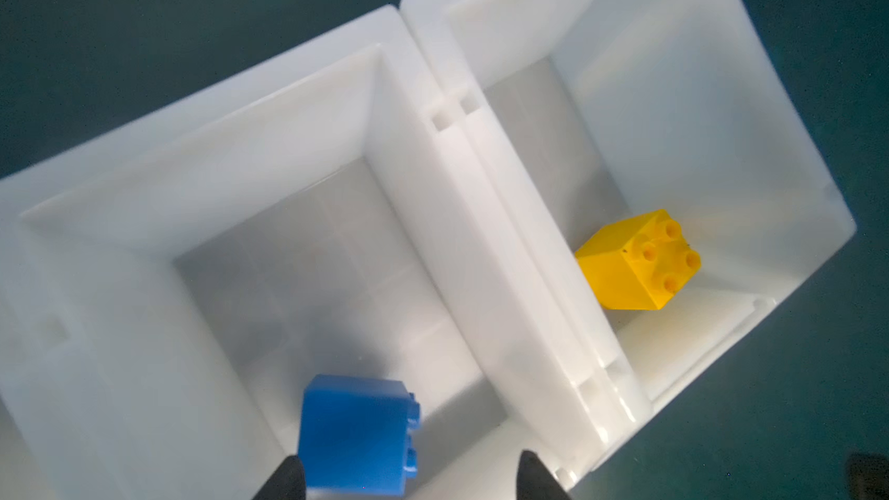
To sit in the horizontal centre of the image, should the yellow lego at (637, 261) move right or left?
left
Tell me: right or left, which direction moves the gripper away from the blue lego at (361, 413)?
right
Up or down in the image: which way must the blue lego at (361, 413) move to reach the yellow lego at (637, 261)?
up
